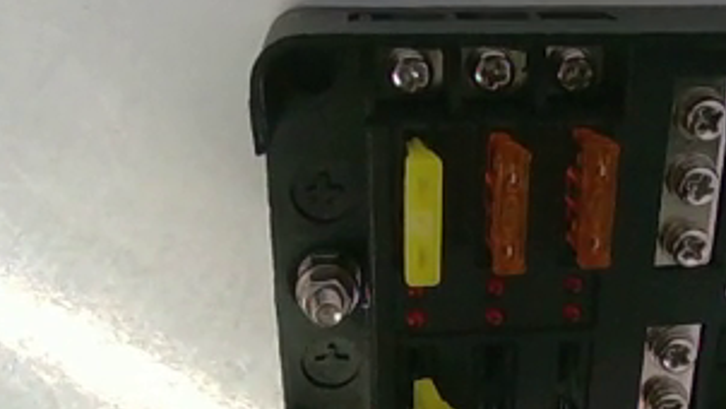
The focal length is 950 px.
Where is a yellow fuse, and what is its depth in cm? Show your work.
Location: (424, 167)
Edges: (423, 143), (423, 285)
Size in the image = 285 - 143 = 142 px
True size ≈ 2.0 cm
Depth = focal length * true size / size in the image = 950 * 2.0 / 142 = 13.4 cm
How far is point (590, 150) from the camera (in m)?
0.133
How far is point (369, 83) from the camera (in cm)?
13.9
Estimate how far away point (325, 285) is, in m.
0.149
